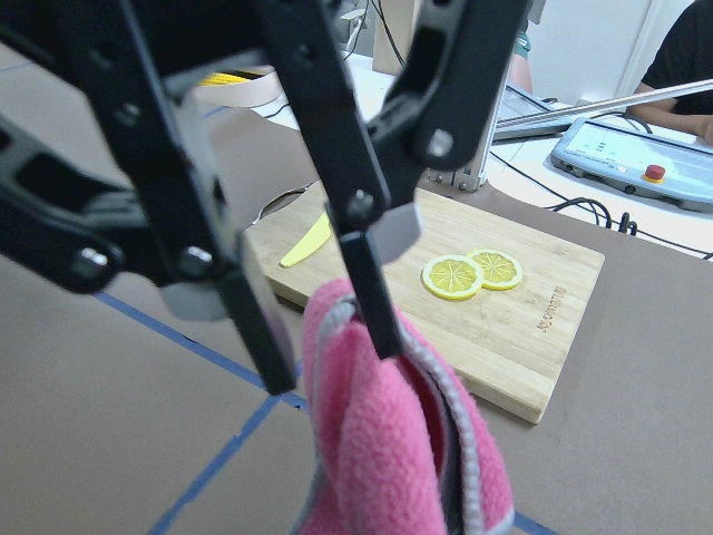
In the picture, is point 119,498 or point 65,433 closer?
point 119,498

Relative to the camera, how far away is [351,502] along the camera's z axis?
13.4 centimetres

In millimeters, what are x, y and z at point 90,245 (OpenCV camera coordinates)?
(-51, -4, 99)

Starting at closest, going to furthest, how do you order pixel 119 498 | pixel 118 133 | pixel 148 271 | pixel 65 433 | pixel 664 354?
1. pixel 118 133
2. pixel 148 271
3. pixel 119 498
4. pixel 65 433
5. pixel 664 354

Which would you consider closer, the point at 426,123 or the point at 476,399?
the point at 426,123

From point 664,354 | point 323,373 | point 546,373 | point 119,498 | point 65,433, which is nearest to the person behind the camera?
point 323,373

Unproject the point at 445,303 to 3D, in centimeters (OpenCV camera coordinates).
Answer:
(7.9, 3.4, 46.8)

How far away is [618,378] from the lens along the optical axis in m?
0.432

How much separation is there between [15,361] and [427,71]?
0.429 meters

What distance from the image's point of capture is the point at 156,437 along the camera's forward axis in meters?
0.361

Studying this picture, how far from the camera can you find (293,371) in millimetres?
125

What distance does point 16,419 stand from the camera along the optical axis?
364mm

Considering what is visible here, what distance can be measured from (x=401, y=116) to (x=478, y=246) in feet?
1.481

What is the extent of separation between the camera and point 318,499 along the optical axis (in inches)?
6.56

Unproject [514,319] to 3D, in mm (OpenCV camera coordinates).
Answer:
(139, 48, 459)

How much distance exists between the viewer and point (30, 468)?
13.27 inches

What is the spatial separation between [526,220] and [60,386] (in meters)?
0.502

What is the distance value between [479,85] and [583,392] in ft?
1.260

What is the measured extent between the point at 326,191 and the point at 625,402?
404 mm

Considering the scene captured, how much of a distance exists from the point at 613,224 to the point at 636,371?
31.7cm

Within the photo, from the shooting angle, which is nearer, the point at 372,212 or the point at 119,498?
the point at 372,212

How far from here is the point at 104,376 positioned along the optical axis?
39.8 centimetres

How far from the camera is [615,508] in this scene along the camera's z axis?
34.4 cm
